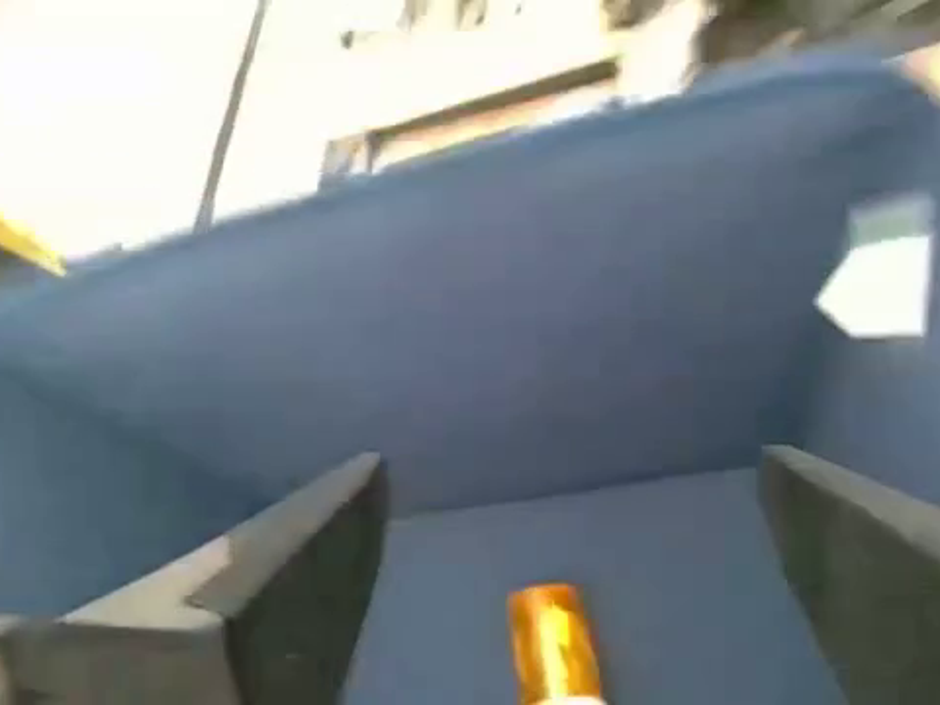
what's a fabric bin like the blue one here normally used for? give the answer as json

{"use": "storing and holding items"}

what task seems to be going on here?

a gripper seems to be picking up or dropping off an item in a blue bin.

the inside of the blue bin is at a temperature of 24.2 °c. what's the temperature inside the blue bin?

24.2 °c

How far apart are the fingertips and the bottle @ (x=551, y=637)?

approx. 25.1cm

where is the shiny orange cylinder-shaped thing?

it's in the blue bin, between the two gripper fingers.

